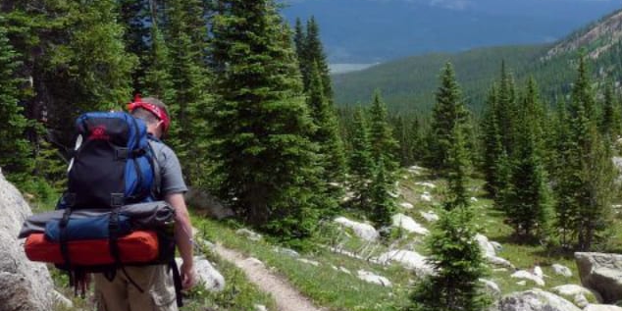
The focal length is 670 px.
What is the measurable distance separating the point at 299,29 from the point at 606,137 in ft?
98.6

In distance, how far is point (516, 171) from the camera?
135 ft

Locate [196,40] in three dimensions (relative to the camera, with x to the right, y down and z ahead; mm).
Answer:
(-7241, -7443, 45771)

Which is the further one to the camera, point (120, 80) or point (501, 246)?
point (501, 246)

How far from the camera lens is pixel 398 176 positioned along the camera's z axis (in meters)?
51.5

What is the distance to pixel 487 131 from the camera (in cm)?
6175

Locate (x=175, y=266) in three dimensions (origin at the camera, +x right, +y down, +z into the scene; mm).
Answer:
(-1166, 978, 6100)

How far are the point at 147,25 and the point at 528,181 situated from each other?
3165cm

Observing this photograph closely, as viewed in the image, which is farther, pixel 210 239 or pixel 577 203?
pixel 577 203

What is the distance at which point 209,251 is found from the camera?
584 inches

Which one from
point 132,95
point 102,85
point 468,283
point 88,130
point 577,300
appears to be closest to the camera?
point 88,130

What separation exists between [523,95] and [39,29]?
57.6 m

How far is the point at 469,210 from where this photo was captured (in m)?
15.5

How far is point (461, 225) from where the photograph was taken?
1501 centimetres

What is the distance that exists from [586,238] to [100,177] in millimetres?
37099

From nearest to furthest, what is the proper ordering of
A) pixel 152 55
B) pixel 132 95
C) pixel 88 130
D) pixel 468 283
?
pixel 88 130 → pixel 468 283 → pixel 132 95 → pixel 152 55

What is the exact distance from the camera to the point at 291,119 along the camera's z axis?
24.6 metres

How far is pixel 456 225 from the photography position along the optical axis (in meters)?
15.0

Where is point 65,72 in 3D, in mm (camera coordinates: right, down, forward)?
(-9432, -3219, 28131)

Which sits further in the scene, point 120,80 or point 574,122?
point 574,122

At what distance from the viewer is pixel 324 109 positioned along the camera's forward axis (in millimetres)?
40531

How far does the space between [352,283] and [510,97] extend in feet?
174

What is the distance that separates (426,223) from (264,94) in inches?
828
